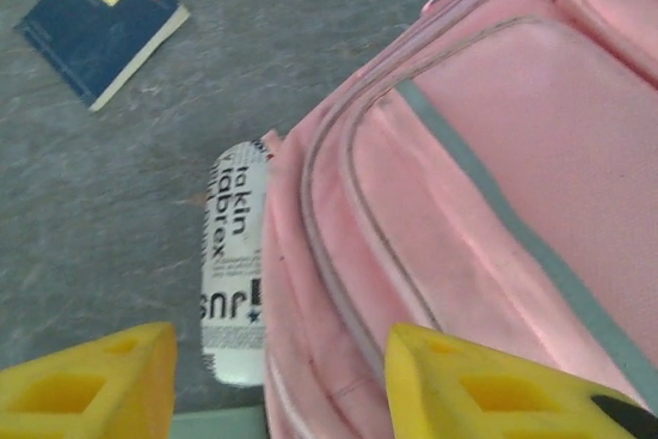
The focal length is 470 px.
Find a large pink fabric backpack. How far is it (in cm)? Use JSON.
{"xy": [491, 187], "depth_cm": 20.5}
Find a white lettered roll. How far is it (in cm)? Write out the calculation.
Pixel: (234, 269)
Endpoints: (230, 385), (237, 144)
Apparent span = √((237 − 230)² + (385 − 144)²) = 241 px
Physical span ≈ 15.7 cm
Depth = focal length × physical span / apparent span = 470 × 15.7 / 241 = 30.6 cm
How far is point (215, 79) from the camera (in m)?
0.407
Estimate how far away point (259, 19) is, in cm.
41.7
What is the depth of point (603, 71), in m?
0.222
